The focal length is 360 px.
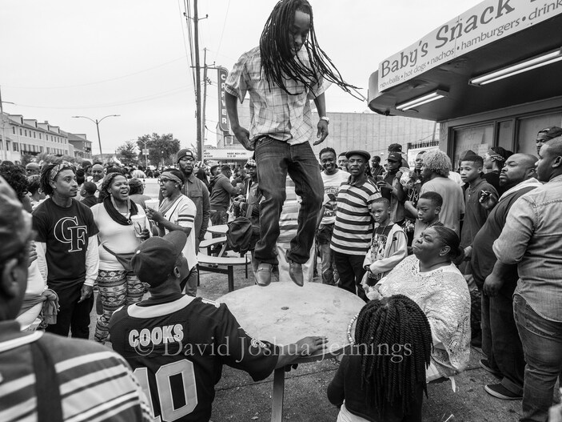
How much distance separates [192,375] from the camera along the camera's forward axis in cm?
196

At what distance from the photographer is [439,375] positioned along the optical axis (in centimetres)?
240

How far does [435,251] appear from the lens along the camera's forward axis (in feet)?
8.94

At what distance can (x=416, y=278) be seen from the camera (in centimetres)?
277

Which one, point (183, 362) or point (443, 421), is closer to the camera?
point (183, 362)

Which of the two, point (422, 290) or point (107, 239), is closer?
point (422, 290)

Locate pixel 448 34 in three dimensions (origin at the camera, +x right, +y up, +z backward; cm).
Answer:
(225, 238, -491)

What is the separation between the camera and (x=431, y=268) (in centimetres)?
276

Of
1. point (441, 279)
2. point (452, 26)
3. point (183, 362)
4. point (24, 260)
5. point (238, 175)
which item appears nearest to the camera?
point (24, 260)

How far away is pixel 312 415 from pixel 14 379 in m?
2.69

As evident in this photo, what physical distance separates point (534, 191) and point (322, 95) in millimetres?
1771

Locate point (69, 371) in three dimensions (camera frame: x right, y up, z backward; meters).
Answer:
(-0.46, -0.35, -0.78)

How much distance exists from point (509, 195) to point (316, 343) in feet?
7.44

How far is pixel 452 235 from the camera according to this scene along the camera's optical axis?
9.04 ft

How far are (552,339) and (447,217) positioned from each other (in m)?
1.93

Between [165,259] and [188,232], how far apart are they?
7.37 feet

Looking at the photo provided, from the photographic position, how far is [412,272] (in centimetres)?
288

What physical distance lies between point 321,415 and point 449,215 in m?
2.70

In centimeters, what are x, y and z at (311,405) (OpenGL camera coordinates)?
(25, -163, -303)

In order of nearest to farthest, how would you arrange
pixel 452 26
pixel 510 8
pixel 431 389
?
pixel 431 389 < pixel 510 8 < pixel 452 26

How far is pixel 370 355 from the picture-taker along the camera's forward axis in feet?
6.43

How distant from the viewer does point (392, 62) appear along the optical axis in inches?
248

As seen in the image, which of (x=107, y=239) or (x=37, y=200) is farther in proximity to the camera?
(x=37, y=200)
